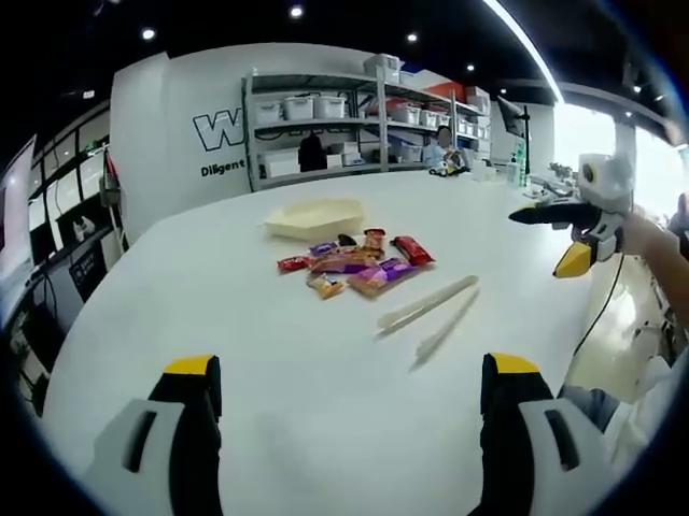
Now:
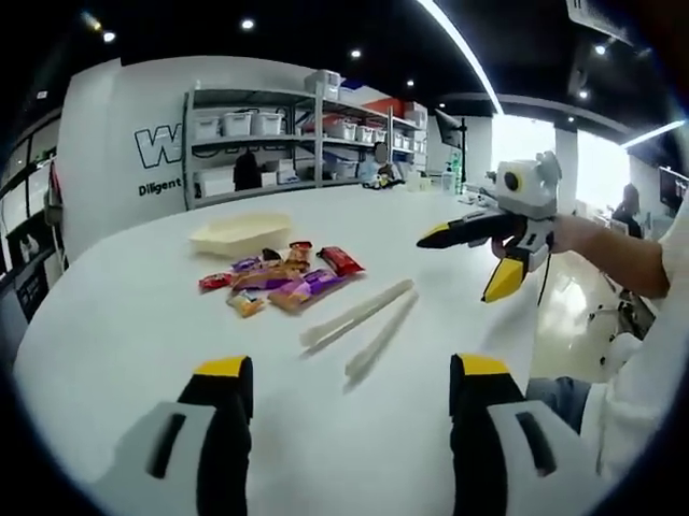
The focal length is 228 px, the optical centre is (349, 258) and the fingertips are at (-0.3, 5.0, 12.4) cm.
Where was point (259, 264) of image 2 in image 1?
[336, 250]
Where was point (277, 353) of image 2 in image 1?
[352, 333]
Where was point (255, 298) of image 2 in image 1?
[335, 281]
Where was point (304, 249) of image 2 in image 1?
[378, 237]
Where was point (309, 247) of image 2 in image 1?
[383, 235]
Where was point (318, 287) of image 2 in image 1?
[393, 275]
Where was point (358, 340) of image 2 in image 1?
[427, 326]
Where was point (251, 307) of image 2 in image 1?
[331, 290]
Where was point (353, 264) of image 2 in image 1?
[425, 255]
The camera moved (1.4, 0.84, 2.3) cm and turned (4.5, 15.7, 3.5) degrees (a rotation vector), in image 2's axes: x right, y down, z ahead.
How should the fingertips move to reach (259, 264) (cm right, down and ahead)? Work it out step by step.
Match in image 1: (336, 250)
Lens distortion: too large to triangulate
Estimated depth ≈ 29.8 cm
Right of the camera ≈ -12.4 cm
Down from the camera ≈ 0.8 cm
From the fingertips = (right, down, depth) − fingertips = (-12.4, 0.8, 29.8) − (-0.3, 5.0, 12.4) = (-12.1, -4.2, 17.4) cm
If I closed now, would that point be between the fingertips? no
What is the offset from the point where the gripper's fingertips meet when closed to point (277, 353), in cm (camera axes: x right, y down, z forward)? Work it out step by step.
Match in image 1: (352, 333)
Lens distortion: too large to triangulate
Estimated depth ≈ 16.6 cm
Right of the camera ≈ -5.8 cm
Down from the camera ≈ 7.6 cm
From the fingertips = (right, down, depth) − fingertips = (-5.8, 7.6, 16.6) − (-0.3, 5.0, 12.4) = (-5.5, 2.6, 4.2) cm
If I closed now, would that point be between the fingertips? no
